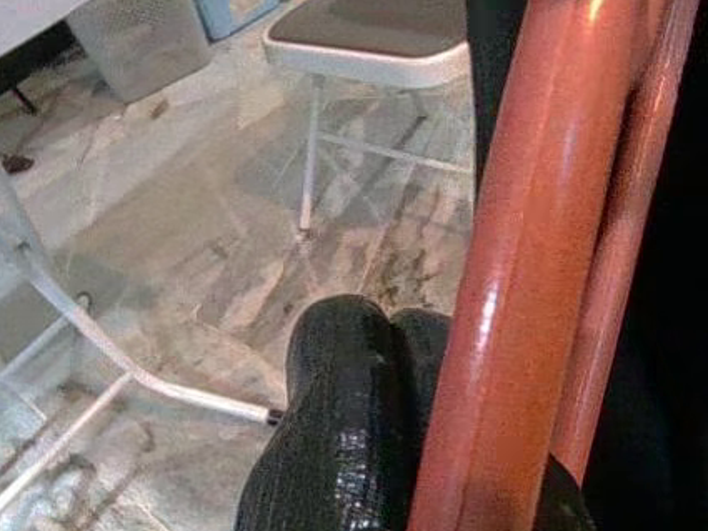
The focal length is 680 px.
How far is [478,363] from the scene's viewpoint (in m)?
0.055

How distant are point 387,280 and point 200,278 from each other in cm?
35.8

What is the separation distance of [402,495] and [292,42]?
0.997m

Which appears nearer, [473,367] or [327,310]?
[473,367]

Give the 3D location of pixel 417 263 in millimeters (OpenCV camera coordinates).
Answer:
(107, -2, 1156)

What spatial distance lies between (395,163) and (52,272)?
70.2 cm

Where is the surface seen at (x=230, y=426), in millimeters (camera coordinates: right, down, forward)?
(-186, 244, 1015)

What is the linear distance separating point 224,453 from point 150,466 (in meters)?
0.118

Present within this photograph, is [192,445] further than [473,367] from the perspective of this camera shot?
Yes

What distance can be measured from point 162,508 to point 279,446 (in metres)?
0.975

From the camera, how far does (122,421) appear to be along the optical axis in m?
1.075

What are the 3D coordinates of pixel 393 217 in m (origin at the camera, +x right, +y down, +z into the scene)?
(0.073, -0.087, 1.254)

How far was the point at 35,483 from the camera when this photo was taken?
103.2 centimetres

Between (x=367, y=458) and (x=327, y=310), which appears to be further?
(x=327, y=310)

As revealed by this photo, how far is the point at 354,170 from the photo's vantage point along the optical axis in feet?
4.530

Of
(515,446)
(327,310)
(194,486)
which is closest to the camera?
(515,446)

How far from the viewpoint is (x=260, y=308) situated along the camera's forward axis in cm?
116.9

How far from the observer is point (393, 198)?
4.242 feet

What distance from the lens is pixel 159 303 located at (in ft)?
4.060

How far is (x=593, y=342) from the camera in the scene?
9.3 centimetres

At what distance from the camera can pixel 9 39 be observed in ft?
1.593

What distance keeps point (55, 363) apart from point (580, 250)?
1287mm

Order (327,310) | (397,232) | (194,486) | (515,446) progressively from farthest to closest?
(397,232) → (194,486) → (327,310) → (515,446)
